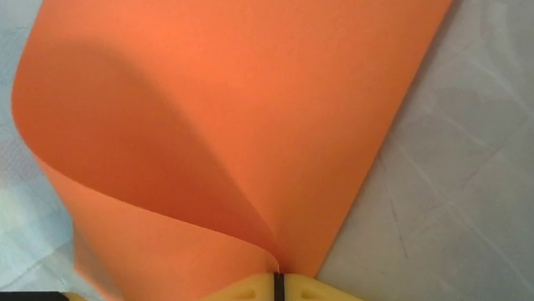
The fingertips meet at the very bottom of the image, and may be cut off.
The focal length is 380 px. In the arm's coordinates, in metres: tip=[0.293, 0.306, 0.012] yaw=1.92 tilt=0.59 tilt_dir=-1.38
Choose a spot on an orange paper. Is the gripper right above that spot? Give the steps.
Orange paper: at (219, 64)
Going straight down, the gripper lands at: (286, 289)
Error right in the image ~ -0.017 m
Error up in the image ~ 0.054 m
Image right, in the arm's axes = (cos(yaw), sin(yaw)) = (cos(1.92), sin(1.92)) = (-0.342, 0.940)
Image up, in the arm's axes = (-sin(yaw), cos(yaw)) = (-0.940, -0.342)
Move = error right * image right + error up * image up = -0.017 * (-0.342, 0.940) + 0.054 * (-0.940, -0.342) = (-0.045, -0.034) m
New position = tip + move = (0.293, 0.306) + (-0.045, -0.034) = (0.248, 0.272) m
Length of the move = sqrt((-0.045)**2 + (-0.034)**2) = 0.056 m
Lined up (within 0.02 m)? 0.056 >= 0.02, so no
